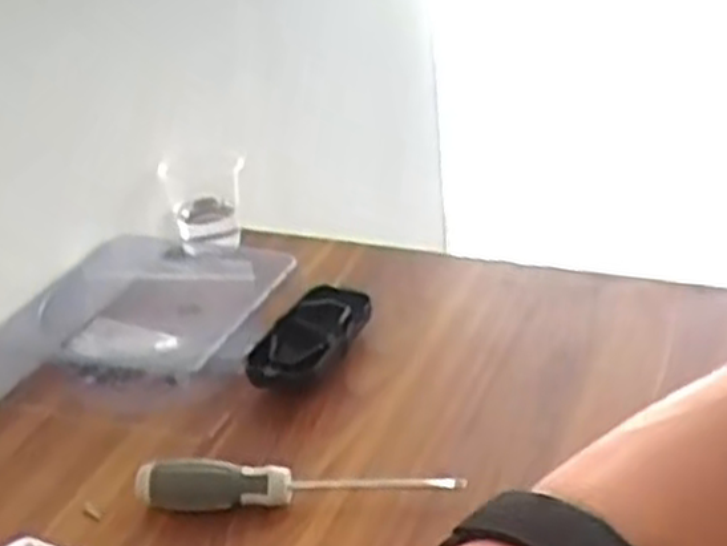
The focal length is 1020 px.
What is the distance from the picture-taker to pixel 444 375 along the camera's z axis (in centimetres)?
71.8

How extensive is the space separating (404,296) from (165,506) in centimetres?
26.2

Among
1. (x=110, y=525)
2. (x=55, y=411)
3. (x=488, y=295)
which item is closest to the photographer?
(x=110, y=525)

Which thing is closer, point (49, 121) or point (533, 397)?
point (533, 397)

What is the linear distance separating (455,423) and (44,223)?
35.0 centimetres

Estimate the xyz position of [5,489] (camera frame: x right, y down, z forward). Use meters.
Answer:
(-0.224, 0.136, 0.644)

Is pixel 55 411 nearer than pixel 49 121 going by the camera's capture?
Yes

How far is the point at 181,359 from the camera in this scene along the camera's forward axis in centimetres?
75.3

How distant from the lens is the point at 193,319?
809 mm

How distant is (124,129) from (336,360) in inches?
11.79

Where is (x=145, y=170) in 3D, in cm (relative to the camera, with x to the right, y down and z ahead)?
(-18.8, -8.8, 89.1)

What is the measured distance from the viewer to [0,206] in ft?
2.480

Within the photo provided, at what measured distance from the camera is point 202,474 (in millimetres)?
598

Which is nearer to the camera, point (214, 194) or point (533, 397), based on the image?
point (533, 397)

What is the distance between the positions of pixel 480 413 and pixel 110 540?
0.859 ft

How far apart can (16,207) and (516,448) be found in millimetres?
404

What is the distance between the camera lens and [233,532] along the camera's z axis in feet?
1.929

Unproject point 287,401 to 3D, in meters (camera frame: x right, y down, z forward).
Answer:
(-0.051, 0.087, 0.688)

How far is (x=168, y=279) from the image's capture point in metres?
0.788

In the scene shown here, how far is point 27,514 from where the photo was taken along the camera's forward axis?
62.3 cm

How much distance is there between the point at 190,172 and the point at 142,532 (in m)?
0.432

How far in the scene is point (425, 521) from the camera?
573mm

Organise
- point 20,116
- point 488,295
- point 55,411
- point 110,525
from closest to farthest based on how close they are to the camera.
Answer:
point 110,525
point 55,411
point 488,295
point 20,116
